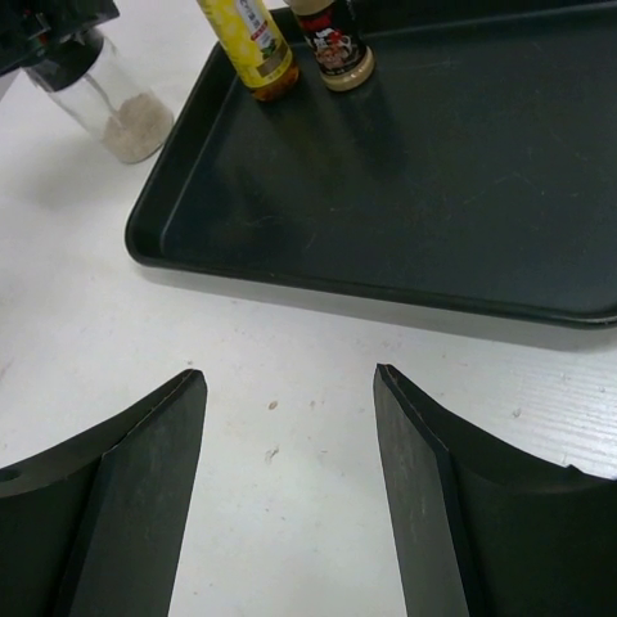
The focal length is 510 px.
Q1. Of the black tray seen at (507, 172) and the slim yellow-labelled bottle seen at (259, 52), which is nearer to your fingertips? Format: JSON
A1. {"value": "black tray"}

Q2. What depth does the camera see the cream-bodied bottle seen at (345, 58) at? Measure in millimeters. Format: JSON
A2. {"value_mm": 347}

Q3. The gripper needs to line up with the cream-bodied bottle seen at (345, 58); what side-to-side move does that take? Measure in millimeters. Format: JSON Use signs: + is left.
A3. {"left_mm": -34}

